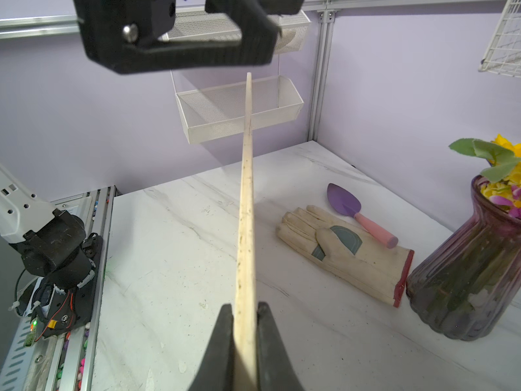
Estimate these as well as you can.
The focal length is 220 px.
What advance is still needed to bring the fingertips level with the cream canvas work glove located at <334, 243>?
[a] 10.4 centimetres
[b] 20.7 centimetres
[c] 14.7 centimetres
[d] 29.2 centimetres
[d]

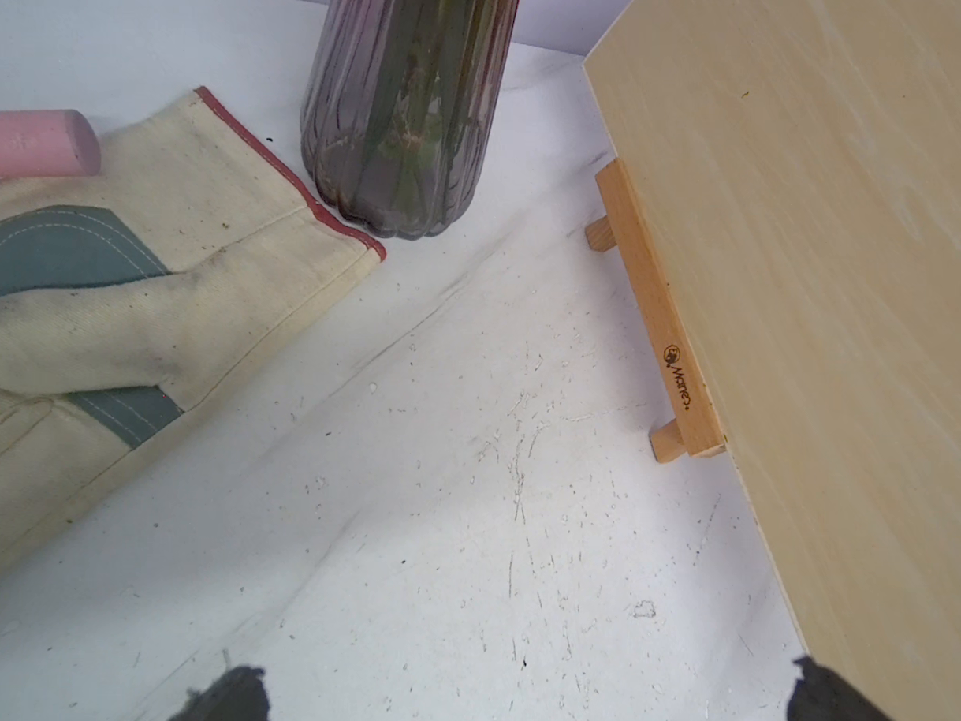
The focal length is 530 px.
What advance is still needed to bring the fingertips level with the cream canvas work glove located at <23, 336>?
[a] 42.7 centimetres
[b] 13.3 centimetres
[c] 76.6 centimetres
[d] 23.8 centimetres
[b]

